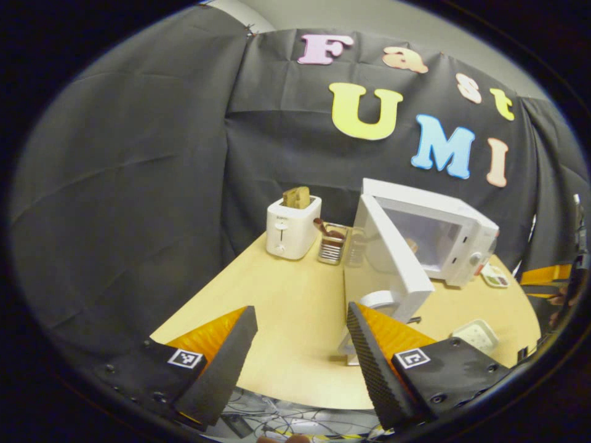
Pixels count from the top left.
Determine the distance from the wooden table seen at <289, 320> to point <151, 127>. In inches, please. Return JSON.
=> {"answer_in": 32}
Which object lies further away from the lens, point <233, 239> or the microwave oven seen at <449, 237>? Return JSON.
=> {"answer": "point <233, 239>"}
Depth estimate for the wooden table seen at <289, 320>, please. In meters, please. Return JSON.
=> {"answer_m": 0.38}
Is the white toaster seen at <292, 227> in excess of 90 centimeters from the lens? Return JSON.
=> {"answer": false}
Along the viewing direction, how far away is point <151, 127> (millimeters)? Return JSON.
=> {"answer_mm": 475}
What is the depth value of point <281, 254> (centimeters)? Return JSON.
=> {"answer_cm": 61}
